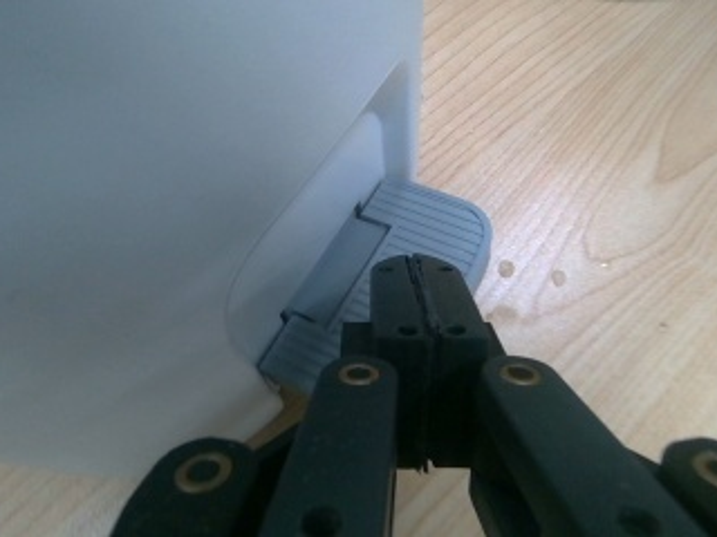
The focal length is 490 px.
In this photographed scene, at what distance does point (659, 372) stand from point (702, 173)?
7.6 cm

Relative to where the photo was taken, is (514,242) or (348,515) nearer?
(348,515)

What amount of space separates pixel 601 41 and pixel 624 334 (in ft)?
0.424

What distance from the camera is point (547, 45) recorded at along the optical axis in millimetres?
201

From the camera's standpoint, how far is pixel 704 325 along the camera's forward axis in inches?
5.47

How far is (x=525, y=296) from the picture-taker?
0.490ft

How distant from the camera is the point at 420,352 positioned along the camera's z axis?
0.076 meters

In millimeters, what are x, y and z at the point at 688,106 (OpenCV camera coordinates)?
(122, -60, 178)

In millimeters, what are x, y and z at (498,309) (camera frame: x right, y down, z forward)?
(43, 13, 148)

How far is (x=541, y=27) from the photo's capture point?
207 mm

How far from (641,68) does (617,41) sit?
0.018 metres

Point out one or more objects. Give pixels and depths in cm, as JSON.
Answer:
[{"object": "grey ribbed pedal", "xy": [433, 220], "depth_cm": 12.1}]

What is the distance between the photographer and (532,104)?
186 mm

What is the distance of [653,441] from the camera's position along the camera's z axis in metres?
0.126

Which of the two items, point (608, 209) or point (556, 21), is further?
point (556, 21)

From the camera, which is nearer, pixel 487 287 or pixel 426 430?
pixel 426 430

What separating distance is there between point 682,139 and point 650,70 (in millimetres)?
36

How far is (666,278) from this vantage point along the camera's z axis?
0.147 metres
